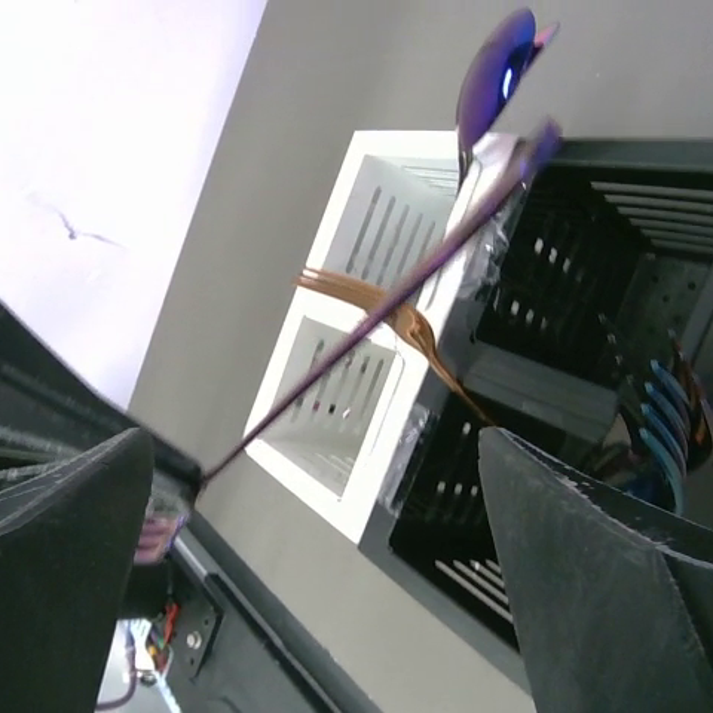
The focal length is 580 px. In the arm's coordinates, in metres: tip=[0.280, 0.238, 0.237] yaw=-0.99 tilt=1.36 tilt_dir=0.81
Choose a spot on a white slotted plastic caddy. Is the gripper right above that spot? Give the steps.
White slotted plastic caddy: pixel (327, 449)
Where the gripper would land: (637, 518)
Offset right in the picture ≈ -0.131 m
Offset up in the picture ≈ 0.044 m
Picture right, in the arm's axes = (cos(yaw), sin(yaw)) = (cos(-0.99), sin(-0.99)) = (0.549, -0.836)
Picture up, in the arm's axes = (-sin(yaw), cos(yaw)) = (0.836, 0.549)
Move = offset right × picture right + offset up × picture up = -0.131 × (0.549, -0.836) + 0.044 × (0.836, 0.549) = (-0.035, 0.134) m
Goal = tip + move = (0.280, 0.238) + (-0.035, 0.134) = (0.245, 0.372) m
Length of the move = √((-0.035)² + 0.134²) = 0.138 m
Lined up (within 0.02 m)? 0.138 ≥ 0.02, so no
